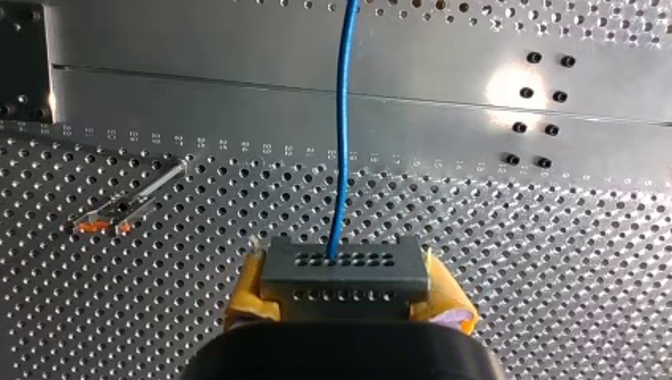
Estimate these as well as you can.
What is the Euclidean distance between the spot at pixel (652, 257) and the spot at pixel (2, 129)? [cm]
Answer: approx. 62.7 centimeters
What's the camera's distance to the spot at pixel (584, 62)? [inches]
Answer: approx. 16.4 inches
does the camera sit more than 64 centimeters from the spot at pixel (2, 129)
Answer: no
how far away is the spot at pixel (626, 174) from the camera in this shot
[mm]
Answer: approx. 448 millimeters
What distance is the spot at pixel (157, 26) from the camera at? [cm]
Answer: approx. 40.6 centimeters
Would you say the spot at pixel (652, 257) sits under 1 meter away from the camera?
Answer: yes
